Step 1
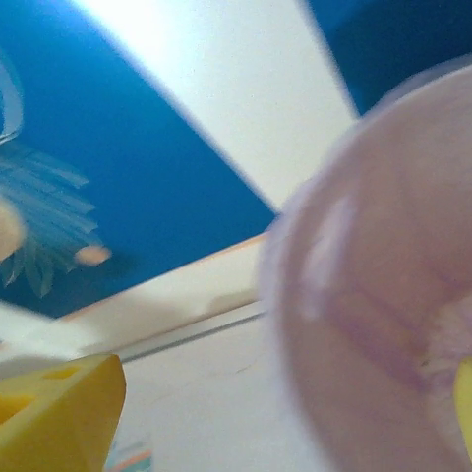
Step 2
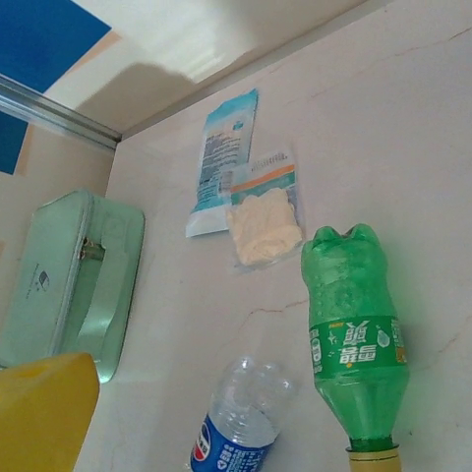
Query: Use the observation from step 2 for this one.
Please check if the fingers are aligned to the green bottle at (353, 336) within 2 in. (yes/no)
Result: No.
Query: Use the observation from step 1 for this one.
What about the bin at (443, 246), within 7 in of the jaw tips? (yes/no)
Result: No.
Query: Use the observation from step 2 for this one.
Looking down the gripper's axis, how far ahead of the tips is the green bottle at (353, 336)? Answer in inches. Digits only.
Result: 4.5
